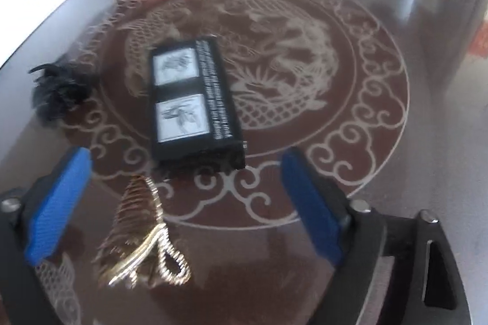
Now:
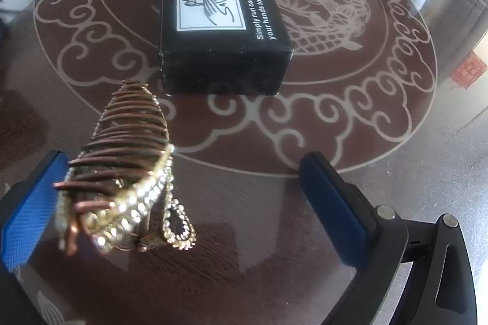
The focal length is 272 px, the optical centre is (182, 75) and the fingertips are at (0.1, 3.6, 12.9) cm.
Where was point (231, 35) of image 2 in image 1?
[198, 139]
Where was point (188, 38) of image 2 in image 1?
[168, 146]
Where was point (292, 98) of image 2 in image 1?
[260, 167]
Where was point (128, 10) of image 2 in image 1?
[130, 111]
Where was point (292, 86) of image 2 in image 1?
[261, 157]
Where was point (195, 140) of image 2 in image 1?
[188, 210]
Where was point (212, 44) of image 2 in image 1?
[184, 149]
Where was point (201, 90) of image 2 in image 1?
[189, 173]
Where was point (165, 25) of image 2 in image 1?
[152, 136]
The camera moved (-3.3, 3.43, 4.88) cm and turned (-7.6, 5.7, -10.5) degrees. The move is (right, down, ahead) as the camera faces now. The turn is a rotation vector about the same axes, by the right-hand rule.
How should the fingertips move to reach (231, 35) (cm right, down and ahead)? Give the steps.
Match in image 1: (198, 139)
Lens distortion: small
Without the rotation = (198, 139) rotated by (7.6, -5.7, 10.5) degrees = (163, 101)
Shift in x = 163 - 231 = -68 px
Pixels from centre = 163 - 182 = -19 px
Depth = (focal length × move right - pixels from centre × move ahead) / shift = (272 × (-3.3) - (-19) × 4.88) / (-68) = (-897.6 - (-92.72)) / (-68) = -804.88 / (-68) = 11.8 cm
Right of the camera = (x - centre x) × depth / focal length = (231 - 182) × 11.8 / 272 = 2.1 cm
Down from the camera = (y - centre y) × depth / focal length = (35 - 75) × 11.8 / 272 = -1.7 cm
From the fingertips = (right, down, depth) - fingertips = (2.1, -1.7, 11.8) - (0.1, 3.6, 12.9) = (2.0, -5.3, -1.1) cm
If I closed now, would that point be between the fingertips? no
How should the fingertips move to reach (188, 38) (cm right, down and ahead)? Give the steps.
Match in image 1: (168, 146)
Lens distortion: small
Without the rotation = (168, 146) rotated by (7.6, -5.7, 10.5) degrees = (132, 103)
Shift in y = 103 - 38 = 65 px
Pixels from centre = 103 - 75 = 28 px
Depth = (focal length × move down - pixels from centre × move ahead) / shift = (272 × 3.43 - 28 × 4.88) / 65 = (932.96 - 136.64) / 65 = 796.32 / 65 = 12.3 cm
Right of the camera = (x - centre x) × depth / focal length = (188 - 182) × 12.3 / 272 = 0.3 cm
Down from the camera = (y - centre y) × depth / focal length = (38 - 75) × 12.3 / 272 = -1.7 cm
From the fingertips = (right, down, depth) - fingertips = (0.3, -1.7, 12.3) - (0.1, 3.6, 12.9) = (0.2, -5.3, -0.6) cm
If I closed now, would that point be between the fingertips? no
